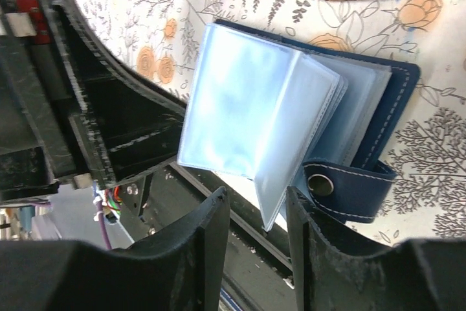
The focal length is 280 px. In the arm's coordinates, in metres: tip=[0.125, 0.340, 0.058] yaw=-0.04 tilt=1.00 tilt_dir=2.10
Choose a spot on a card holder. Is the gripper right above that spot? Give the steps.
Card holder: pixel (346, 186)
Going straight down, the gripper lands at: (261, 192)
Gap right in the picture: about 0.046 m
Gap up in the picture: about 0.009 m
Picture right, in the arm's axes = (cos(yaw), sin(yaw)) = (cos(-0.04), sin(-0.04)) = (0.999, -0.040)
Picture up, in the arm's axes = (-sin(yaw), cos(yaw)) = (0.040, 0.999)
Move = gap right * picture right + gap up * picture up = 0.046 * (0.999, -0.040) + 0.009 * (0.040, 0.999) = (0.046, 0.007) m
Goal = tip + move = (0.125, 0.340) + (0.046, 0.007) = (0.171, 0.347) m
Distance to move = sqrt(0.046^2 + 0.007^2) = 0.047 m
Lined up (within 0.02 m)? 0.047 >= 0.02, so no
